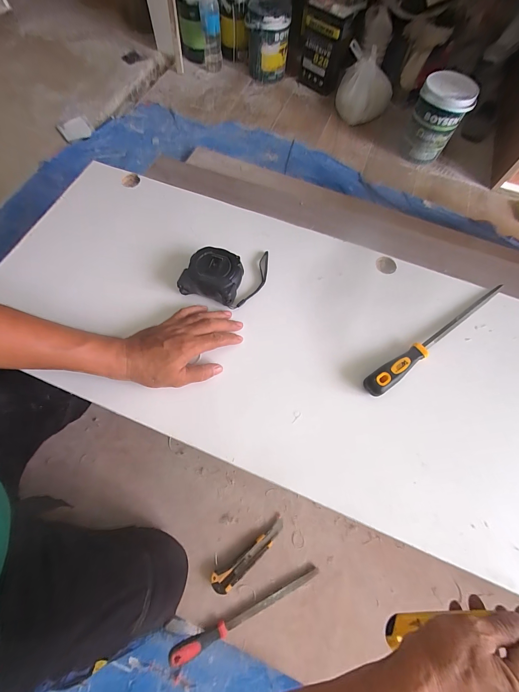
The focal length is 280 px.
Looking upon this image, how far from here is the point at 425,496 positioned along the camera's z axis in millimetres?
345

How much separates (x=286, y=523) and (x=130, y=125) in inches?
57.18

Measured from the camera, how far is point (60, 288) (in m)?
0.449

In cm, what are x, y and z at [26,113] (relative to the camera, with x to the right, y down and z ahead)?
(-86.2, -85.9, 103.9)

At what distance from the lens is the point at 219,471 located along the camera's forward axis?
2.026 ft

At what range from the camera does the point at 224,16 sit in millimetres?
1291

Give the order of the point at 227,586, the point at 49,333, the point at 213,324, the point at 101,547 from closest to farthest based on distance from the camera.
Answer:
the point at 49,333 → the point at 213,324 → the point at 101,547 → the point at 227,586

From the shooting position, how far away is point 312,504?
0.593 m

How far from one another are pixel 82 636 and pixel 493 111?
75.81 inches

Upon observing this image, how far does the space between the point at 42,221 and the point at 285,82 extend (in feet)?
4.273

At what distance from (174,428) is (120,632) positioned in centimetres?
31.5

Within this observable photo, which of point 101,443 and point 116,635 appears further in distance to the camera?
point 101,443

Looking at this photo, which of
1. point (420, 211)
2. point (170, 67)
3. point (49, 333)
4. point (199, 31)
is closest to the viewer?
point (49, 333)

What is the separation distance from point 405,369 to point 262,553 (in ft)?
1.526

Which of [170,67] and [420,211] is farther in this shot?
[170,67]

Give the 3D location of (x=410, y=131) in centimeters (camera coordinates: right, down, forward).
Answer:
(57.2, -80.9, 106.1)

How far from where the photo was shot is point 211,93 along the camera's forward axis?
1.225 m

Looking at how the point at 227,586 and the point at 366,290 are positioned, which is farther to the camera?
the point at 227,586

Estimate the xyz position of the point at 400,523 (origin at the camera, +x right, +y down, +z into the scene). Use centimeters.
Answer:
(16.8, 21.1, 33.5)

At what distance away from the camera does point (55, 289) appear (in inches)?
17.64

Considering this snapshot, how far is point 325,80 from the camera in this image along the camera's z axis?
4.053 ft

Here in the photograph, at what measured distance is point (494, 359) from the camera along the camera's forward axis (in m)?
0.424

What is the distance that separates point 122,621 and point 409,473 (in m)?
0.458
